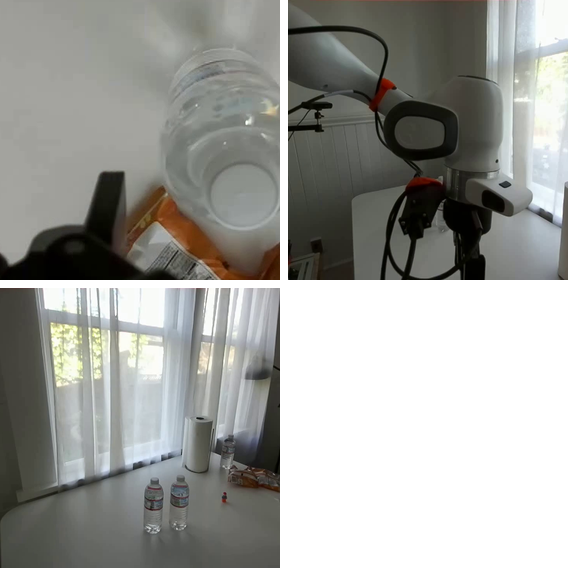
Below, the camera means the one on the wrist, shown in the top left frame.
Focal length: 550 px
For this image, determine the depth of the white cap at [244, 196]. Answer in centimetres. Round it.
That's 18 cm.

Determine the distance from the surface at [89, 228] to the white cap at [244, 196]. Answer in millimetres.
My estimate is 69 mm.

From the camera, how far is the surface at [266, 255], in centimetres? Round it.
39 cm or so.

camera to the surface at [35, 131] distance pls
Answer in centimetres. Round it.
39 cm from the camera.

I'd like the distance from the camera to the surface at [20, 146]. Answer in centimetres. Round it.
It's 39 cm away.

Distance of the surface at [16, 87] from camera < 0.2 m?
nope

